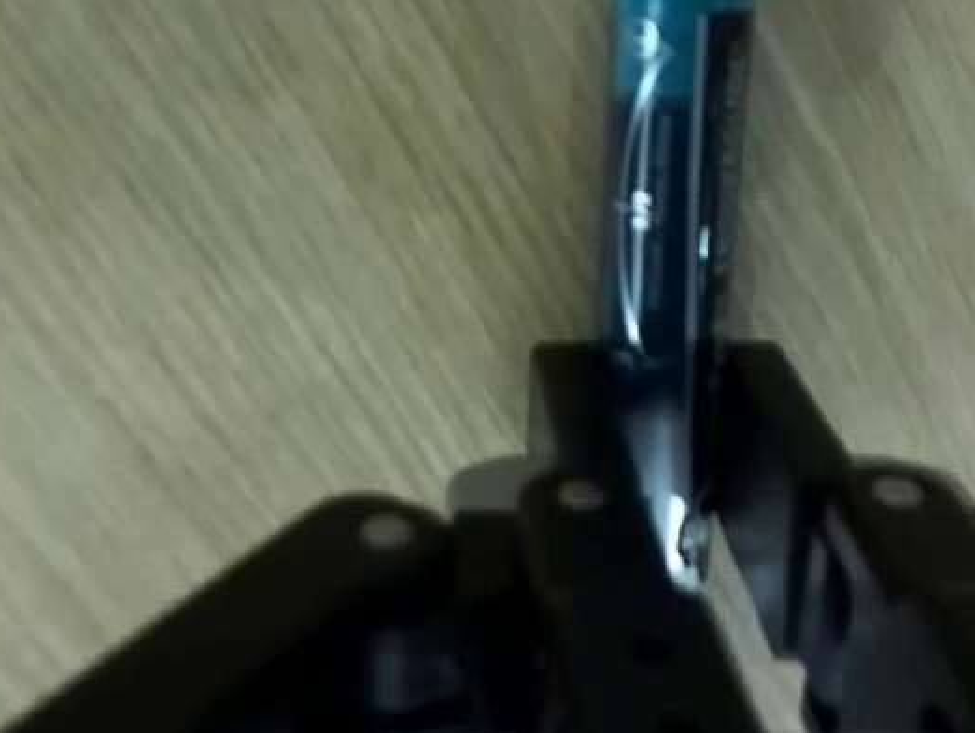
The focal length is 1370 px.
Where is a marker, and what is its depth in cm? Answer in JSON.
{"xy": [680, 25], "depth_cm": 14.6}
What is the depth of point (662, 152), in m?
0.150
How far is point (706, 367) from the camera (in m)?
0.158
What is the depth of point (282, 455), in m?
0.176
